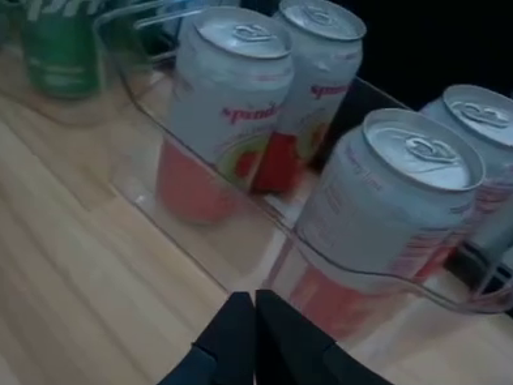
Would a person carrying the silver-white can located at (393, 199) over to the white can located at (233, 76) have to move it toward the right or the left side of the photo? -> Left
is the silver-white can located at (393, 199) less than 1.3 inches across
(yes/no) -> No
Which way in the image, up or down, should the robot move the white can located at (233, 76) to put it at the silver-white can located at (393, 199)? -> Down
